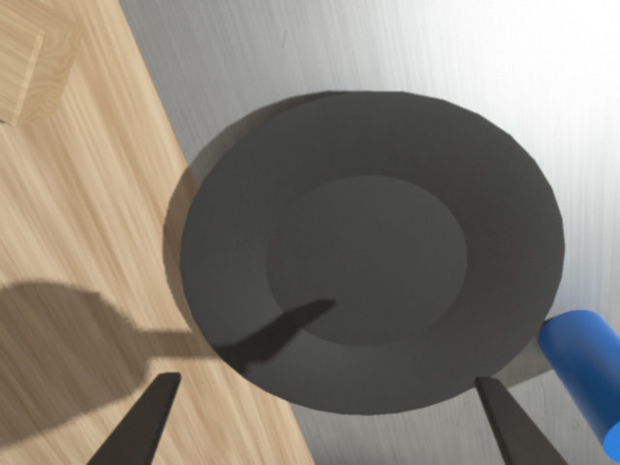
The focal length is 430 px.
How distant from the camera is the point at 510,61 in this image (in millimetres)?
161

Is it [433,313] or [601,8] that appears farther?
[433,313]

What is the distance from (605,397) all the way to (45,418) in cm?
30.3

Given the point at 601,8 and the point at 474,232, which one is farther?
the point at 474,232

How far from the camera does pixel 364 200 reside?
0.605ft

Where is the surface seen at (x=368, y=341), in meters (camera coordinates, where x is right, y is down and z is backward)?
(0.030, 0.056, -0.220)

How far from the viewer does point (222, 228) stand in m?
0.183

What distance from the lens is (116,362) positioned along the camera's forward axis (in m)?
0.241

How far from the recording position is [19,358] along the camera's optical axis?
0.243 metres

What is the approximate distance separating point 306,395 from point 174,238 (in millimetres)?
106

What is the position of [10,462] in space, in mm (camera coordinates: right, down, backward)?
(-202, 155, -287)

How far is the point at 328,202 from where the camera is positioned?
0.609ft

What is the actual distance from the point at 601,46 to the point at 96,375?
290mm

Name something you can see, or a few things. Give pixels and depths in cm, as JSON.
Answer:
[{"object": "plate", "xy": [372, 253], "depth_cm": 19.6}, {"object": "cylinder", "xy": [588, 370], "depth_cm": 18.4}]

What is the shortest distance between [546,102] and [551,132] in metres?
0.013

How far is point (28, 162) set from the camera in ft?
0.615

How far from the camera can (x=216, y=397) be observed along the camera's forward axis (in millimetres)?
251

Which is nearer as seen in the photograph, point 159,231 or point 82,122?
point 82,122
